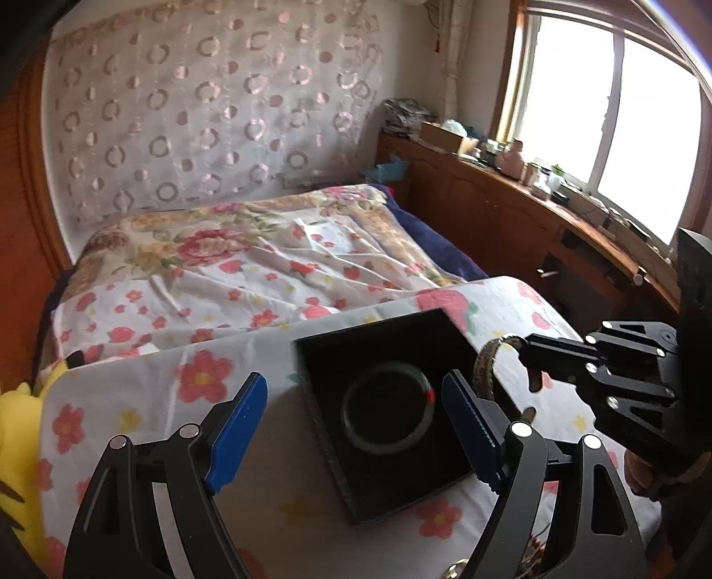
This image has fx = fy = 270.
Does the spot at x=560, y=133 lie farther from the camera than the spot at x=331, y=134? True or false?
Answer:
false
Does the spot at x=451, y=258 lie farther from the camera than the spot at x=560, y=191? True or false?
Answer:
false
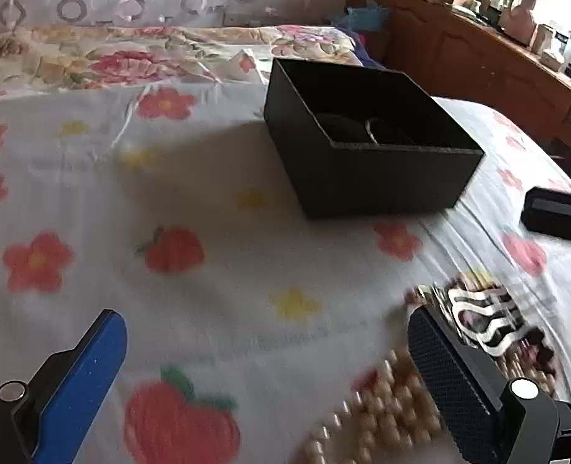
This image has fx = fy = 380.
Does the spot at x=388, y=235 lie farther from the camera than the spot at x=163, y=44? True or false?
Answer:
false
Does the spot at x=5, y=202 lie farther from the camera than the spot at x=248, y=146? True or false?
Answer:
false
